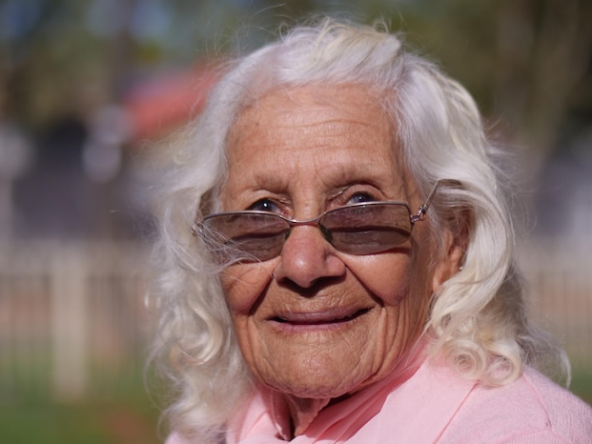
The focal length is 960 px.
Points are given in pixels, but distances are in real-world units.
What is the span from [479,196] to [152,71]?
28.9 m

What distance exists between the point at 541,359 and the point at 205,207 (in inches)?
34.9

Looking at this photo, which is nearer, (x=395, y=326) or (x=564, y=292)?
(x=395, y=326)

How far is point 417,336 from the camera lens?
2081 mm

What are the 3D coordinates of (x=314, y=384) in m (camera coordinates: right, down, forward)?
(0.04, 0.34, 2.01)

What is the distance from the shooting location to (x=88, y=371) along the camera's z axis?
958 centimetres

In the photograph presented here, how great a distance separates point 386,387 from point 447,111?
0.64 metres

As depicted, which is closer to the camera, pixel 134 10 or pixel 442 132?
pixel 442 132

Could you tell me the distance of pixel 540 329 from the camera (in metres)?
2.29

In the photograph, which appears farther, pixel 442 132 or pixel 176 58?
pixel 176 58

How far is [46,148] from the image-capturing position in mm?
26792

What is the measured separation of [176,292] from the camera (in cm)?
251

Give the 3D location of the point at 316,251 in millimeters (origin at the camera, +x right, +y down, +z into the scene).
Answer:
(44, 61, 1995)

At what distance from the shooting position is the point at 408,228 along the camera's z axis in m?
2.04

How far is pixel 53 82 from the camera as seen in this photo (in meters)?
25.4

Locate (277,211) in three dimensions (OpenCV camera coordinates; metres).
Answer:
(-0.04, -0.02, 2.09)

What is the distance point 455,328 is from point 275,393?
0.52 metres

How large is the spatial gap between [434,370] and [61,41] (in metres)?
25.3

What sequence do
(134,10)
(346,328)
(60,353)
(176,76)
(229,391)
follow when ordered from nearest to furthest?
(346,328), (229,391), (60,353), (134,10), (176,76)

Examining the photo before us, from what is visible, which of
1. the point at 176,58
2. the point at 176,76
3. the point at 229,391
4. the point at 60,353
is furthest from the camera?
the point at 176,76

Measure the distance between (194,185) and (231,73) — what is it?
0.93 feet

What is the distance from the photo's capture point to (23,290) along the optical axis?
9611 mm

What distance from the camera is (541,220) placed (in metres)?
28.7
